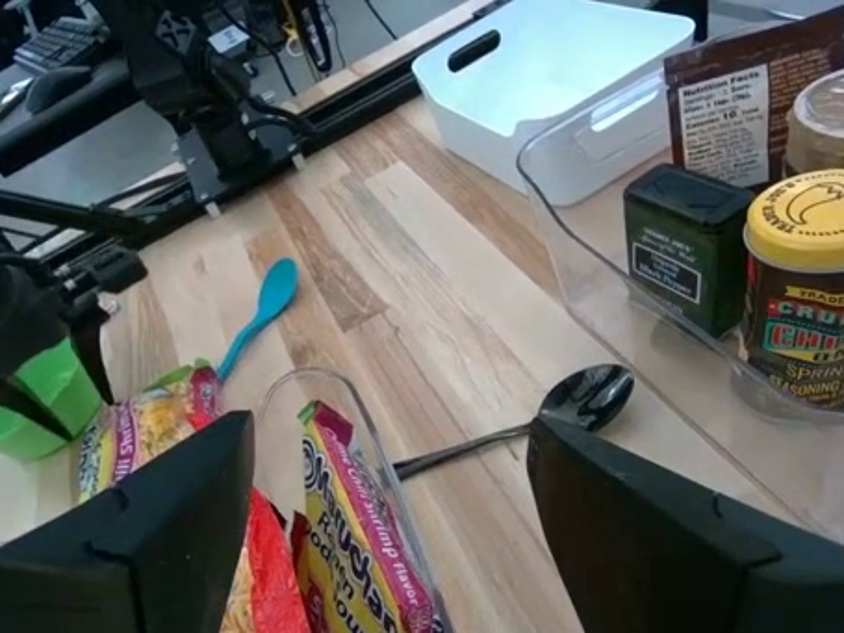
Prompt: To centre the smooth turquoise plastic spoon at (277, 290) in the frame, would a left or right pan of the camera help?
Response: left

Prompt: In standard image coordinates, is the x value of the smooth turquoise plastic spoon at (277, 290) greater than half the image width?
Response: no

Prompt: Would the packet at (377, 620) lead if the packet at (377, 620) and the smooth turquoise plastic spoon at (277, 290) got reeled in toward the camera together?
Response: yes

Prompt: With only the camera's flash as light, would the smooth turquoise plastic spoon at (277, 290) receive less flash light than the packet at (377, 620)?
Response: yes

